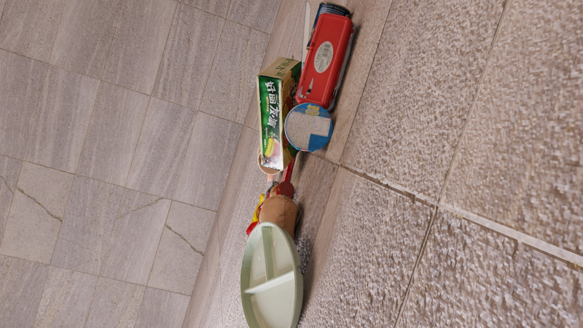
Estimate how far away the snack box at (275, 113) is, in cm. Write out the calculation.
Endpoints: (280, 57), (275, 169)
Actual size: about 26.1 cm
Size in pixels = sqrt((280 - 275)^2 + (169 - 57)^2) = 112 px
Focal length: about 420 px
Distance from the camera = focal length * actual size / size in pixels = 420 * 26.1 / 112 = 97.9 cm
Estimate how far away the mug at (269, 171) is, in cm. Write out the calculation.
Endpoints: (258, 151), (279, 173)
Actual size: about 9.2 cm
Size in pixels = sqrt((279 - 258)^2 + (173 - 151)^2) = 30 px
Distance from the camera = focal length * actual size / size in pixels = 420 * 9.2 / 30 = 128.8 cm
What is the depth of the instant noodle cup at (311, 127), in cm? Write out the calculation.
Endpoints: (308, 102), (308, 151)
Actual size: about 10.5 cm
Size in pixels = 151 - 102 = 49 px
Distance from the camera = focal length * actual size / size in pixels = 420 * 10.5 / 49 = 90.0 cm
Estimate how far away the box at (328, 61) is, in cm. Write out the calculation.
Endpoints: (339, 15), (314, 103)
Actual size: about 19.6 cm
Size in pixels = sqrt((339 - 314)^2 + (103 - 15)^2) = 91 px
Distance from the camera = focal length * actual size / size in pixels = 420 * 19.6 / 91 = 90.5 cm
